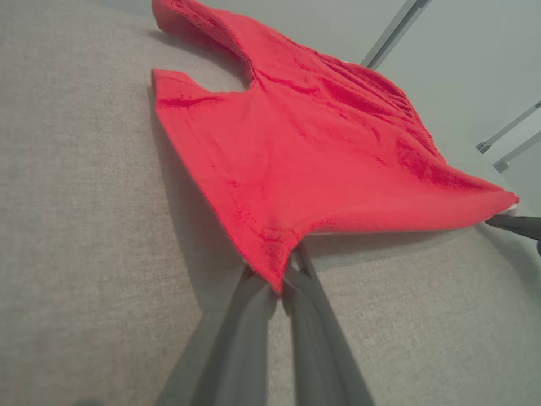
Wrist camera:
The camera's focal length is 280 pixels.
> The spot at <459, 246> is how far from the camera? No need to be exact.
Depth: 25cm.
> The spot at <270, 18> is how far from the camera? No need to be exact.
Depth: 49cm.
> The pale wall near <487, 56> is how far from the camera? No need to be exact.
Depth: 78cm.
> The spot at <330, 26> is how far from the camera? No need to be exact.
Depth: 54cm.
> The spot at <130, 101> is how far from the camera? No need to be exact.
Depth: 17cm.
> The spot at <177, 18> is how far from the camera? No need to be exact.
Depth: 23cm.
